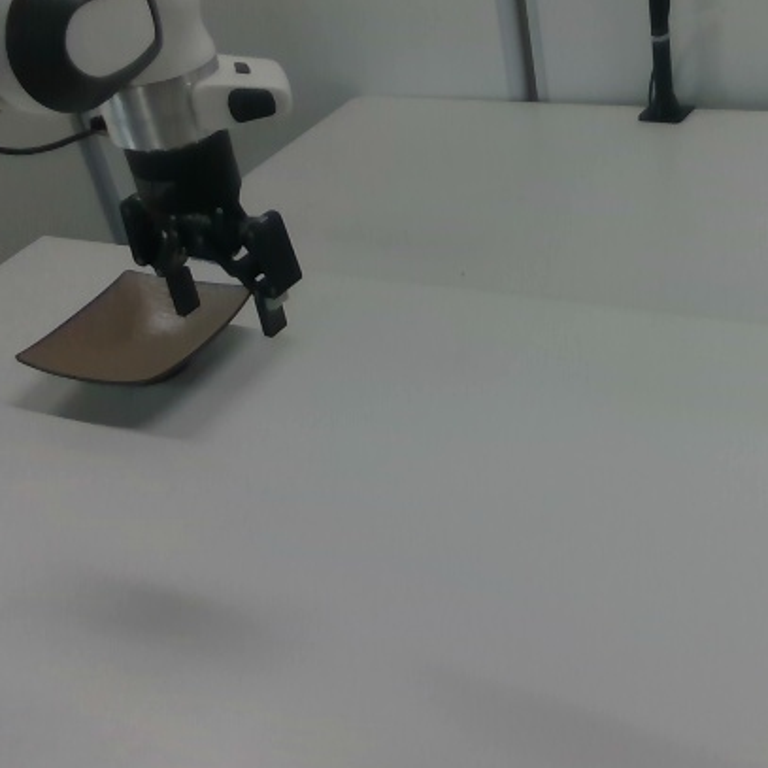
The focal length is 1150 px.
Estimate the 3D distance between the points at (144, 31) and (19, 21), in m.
0.080
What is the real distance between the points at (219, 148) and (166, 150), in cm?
3.7
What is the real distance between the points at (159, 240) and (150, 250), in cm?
1.1
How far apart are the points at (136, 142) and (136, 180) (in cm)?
4.5
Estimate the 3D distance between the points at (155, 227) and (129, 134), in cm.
13.5
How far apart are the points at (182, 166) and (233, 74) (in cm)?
7.5
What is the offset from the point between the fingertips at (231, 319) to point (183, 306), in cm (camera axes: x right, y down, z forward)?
-4.2, -1.1, 1.1
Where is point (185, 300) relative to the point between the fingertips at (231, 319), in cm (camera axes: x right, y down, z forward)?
-4.0, -1.6, 1.2
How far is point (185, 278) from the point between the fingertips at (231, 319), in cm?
5.2
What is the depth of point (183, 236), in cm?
87.9
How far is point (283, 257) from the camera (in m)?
0.867
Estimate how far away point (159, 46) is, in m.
0.747
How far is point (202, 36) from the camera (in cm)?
79.5
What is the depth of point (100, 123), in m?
0.816
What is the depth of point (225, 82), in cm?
79.7
